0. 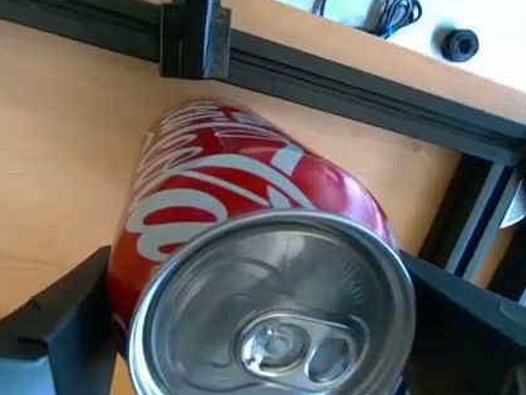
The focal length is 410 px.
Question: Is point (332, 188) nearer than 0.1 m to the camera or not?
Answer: yes

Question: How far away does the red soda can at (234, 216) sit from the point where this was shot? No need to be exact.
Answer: 0.07 m

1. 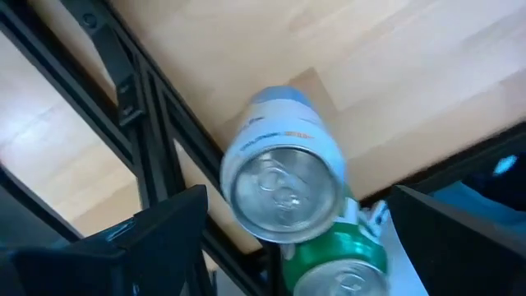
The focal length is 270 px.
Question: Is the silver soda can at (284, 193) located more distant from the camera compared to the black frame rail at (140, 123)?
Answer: no

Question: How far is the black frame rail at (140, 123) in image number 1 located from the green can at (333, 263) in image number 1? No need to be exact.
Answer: 0.15 m

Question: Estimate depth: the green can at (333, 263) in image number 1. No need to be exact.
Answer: 0.15 m

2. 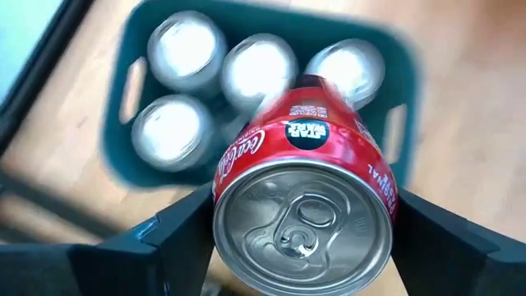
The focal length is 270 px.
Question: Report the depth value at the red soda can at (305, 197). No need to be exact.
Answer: 0.08 m

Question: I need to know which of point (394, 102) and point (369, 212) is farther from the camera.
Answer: point (394, 102)

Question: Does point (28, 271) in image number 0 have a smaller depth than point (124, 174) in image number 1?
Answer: yes

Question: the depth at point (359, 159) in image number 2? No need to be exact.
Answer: 0.08 m

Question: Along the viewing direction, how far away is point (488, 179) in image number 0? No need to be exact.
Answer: 0.21 m

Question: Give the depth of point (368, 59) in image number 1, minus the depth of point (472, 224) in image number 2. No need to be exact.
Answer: 0.15 m

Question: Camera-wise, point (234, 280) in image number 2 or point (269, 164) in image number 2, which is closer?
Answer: point (269, 164) in image number 2

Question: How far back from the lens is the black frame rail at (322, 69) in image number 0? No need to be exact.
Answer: 0.18 m

